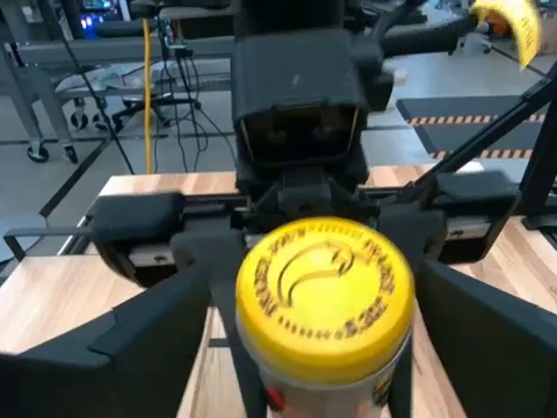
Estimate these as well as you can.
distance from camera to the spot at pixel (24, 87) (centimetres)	223.0
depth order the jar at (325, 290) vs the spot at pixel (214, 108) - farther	spot at pixel (214, 108)
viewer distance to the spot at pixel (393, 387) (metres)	0.125
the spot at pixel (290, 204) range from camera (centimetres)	16.0
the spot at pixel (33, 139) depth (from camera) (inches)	93.3
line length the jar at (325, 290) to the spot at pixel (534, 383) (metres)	0.048
